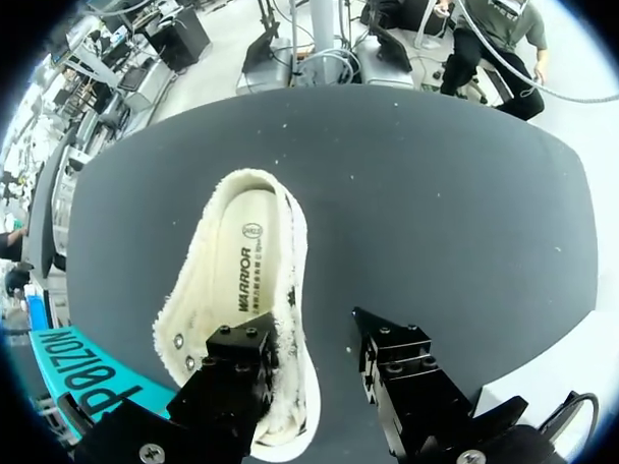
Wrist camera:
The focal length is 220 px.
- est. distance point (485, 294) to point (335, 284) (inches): 6
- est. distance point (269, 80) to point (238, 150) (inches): 31
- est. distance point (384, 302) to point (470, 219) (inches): 5
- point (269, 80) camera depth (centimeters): 74
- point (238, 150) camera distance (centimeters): 21
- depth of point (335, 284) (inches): 7
